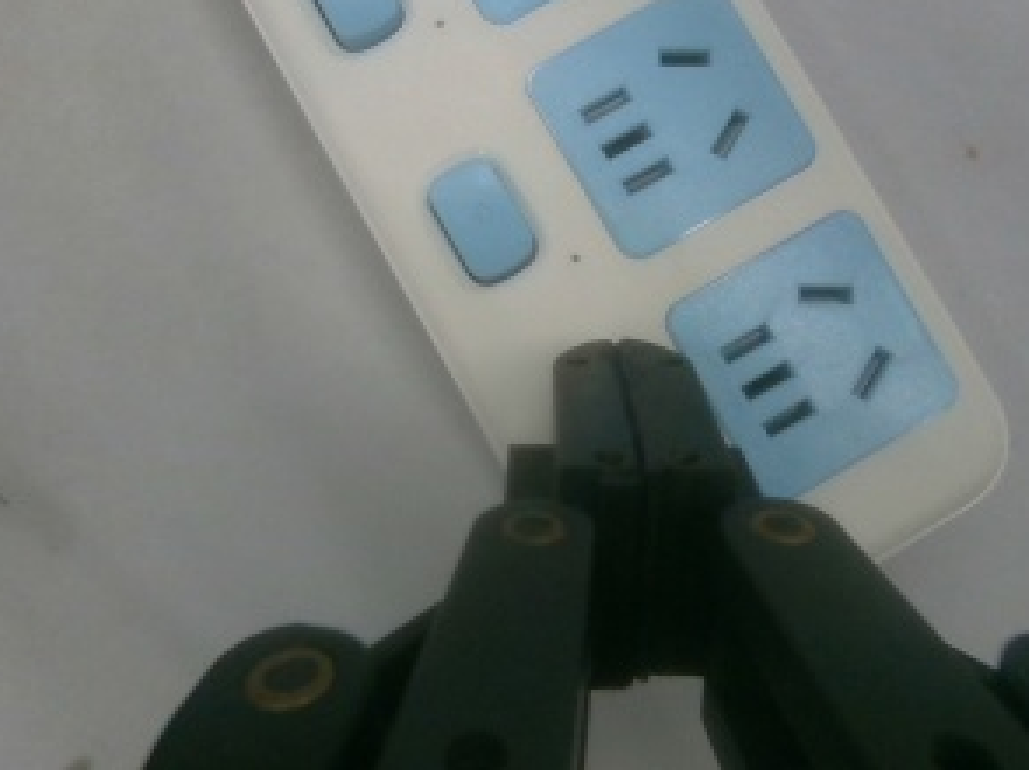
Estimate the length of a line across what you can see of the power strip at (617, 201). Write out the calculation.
True span ≈ 6.9 cm
Edge pixels: (425, 316), (810, 88)
Span in the image = √((810 − 425)² + (316 − 88)²) = 447 px
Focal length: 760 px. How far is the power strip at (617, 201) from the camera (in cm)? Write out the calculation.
Distance from the camera = focal length × true span ÷ span in the image = 760 × 6.9 ÷ 447 = 11.7 cm
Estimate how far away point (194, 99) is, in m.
0.145
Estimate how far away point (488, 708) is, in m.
0.050
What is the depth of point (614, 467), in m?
0.076
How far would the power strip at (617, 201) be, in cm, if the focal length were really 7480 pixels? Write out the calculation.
Distance from the camera = focal length × true span ÷ span in the image = 7480 × 6.9 ÷ 447 = 115.5 cm
